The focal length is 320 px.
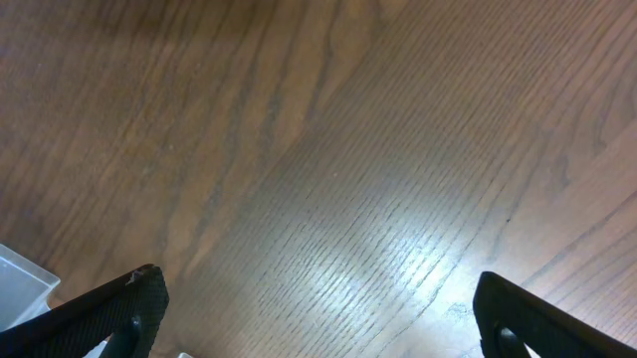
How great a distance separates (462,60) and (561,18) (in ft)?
0.226

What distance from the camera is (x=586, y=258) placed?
25.5 cm

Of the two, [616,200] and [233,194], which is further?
[616,200]

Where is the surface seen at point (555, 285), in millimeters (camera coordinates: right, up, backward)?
(195, -88, -259)

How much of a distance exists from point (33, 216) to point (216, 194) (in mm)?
124

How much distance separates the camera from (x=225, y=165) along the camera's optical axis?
0.217 m

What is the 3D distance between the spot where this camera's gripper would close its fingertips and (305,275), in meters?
0.152

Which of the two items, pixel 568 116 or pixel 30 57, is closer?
pixel 30 57

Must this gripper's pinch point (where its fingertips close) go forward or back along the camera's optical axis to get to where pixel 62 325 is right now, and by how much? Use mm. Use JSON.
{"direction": "back", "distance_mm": 35}

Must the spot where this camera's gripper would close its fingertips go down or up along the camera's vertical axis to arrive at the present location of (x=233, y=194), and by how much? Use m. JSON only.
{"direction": "up", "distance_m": 0.023}

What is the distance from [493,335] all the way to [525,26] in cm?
20.5

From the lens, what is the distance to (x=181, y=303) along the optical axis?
240 mm

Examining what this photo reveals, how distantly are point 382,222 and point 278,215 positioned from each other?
2.97 inches

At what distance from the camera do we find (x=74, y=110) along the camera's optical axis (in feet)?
0.662

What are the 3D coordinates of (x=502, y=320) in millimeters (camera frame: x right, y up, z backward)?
(47, -36, -81)

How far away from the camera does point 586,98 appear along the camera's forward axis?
8.72 inches

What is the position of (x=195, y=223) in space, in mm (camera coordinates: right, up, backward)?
(-84, -32, -226)

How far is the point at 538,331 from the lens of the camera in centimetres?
6.8

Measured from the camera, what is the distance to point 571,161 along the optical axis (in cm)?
23.2

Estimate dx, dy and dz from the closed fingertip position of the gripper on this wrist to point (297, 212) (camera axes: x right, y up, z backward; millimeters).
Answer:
(-13, 10, -133)

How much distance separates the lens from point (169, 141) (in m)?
0.210

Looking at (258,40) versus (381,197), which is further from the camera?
(381,197)

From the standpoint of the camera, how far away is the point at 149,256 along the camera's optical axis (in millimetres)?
230

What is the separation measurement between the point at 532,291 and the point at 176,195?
0.937 feet
